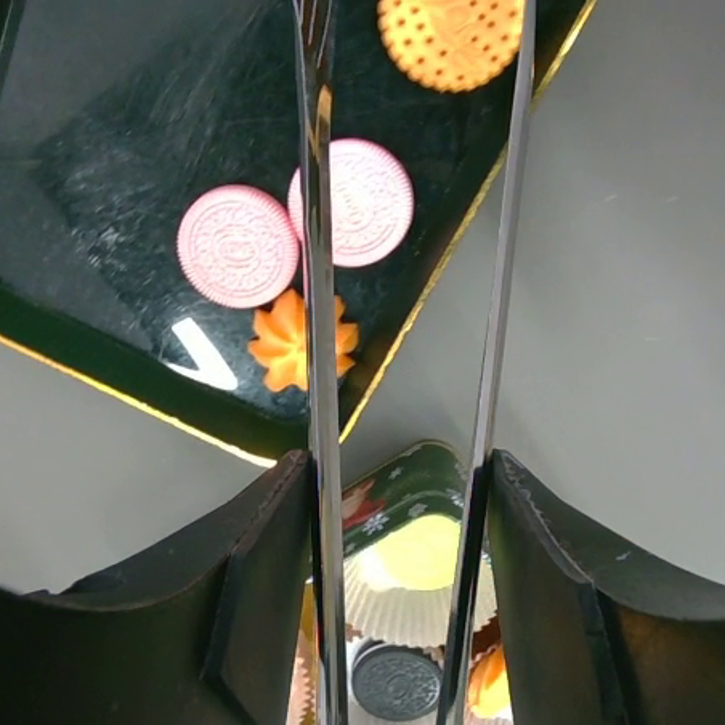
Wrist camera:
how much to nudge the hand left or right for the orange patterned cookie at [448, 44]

1.5 cm right.

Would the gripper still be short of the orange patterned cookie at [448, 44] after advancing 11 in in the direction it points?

No.

